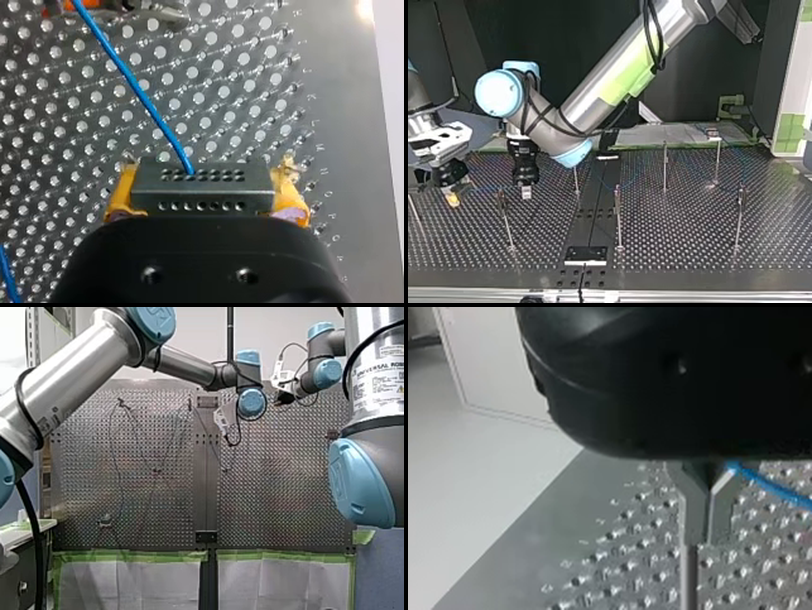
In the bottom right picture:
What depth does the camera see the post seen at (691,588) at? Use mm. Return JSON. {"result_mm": 253}
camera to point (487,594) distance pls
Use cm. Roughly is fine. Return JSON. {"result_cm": 31}
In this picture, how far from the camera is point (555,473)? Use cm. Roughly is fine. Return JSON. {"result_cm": 157}
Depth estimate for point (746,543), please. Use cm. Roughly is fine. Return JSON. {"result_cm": 33}
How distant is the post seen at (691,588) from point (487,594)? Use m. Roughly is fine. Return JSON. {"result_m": 0.12}
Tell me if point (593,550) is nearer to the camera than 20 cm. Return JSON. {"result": false}
